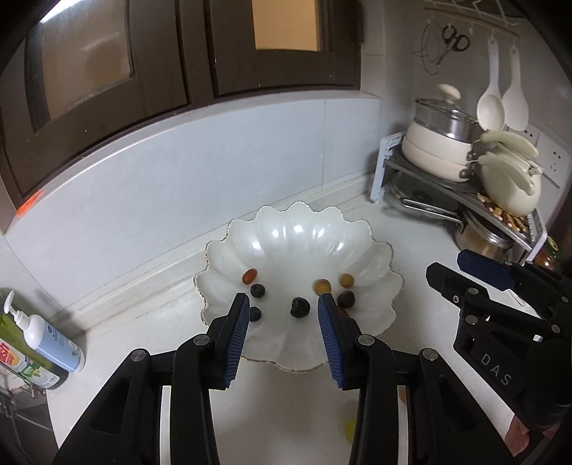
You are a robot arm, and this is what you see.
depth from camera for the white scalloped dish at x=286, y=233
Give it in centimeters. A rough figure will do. 39
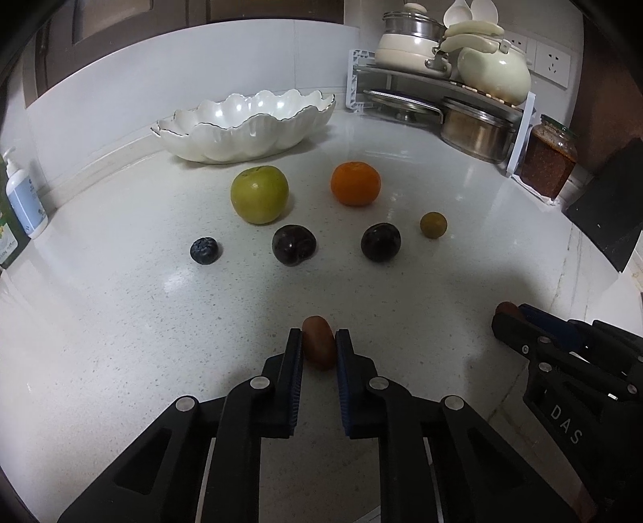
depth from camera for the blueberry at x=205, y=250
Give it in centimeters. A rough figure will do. 16
